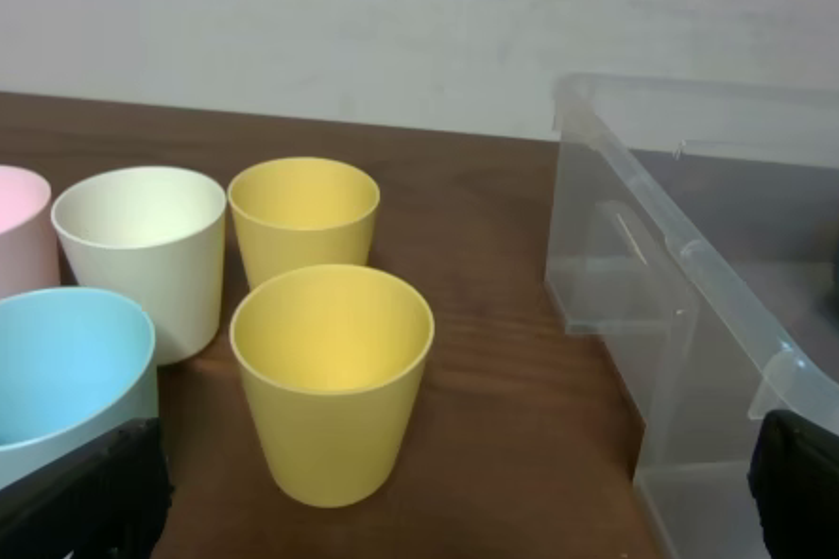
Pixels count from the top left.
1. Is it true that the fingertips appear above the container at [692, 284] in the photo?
No.
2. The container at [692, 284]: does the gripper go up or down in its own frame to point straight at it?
Down.
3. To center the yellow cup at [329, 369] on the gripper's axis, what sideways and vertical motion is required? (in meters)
Left by 0.054 meters; down by 0.108 meters.
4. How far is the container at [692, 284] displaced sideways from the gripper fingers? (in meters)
Right by 0.091 meters.
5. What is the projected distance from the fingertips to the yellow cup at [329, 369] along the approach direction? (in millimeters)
Approximately 153 millimeters.
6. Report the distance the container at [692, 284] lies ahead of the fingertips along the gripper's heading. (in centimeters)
Approximately 12.4 centimeters.
